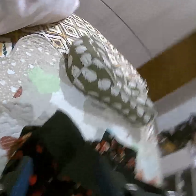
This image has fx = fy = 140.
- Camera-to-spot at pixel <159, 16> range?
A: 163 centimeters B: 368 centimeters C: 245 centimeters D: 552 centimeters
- A
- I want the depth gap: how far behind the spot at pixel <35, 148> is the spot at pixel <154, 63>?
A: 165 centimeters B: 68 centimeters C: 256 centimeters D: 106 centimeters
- C
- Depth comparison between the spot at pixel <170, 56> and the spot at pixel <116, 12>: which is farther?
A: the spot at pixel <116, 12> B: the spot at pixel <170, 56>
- B
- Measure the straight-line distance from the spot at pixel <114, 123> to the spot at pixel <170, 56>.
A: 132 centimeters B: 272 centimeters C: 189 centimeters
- B
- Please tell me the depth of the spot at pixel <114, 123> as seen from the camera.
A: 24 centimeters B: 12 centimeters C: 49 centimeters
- C
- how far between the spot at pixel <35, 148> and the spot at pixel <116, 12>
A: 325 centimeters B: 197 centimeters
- B
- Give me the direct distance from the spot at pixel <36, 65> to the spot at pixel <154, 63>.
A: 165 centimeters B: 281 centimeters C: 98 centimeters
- B
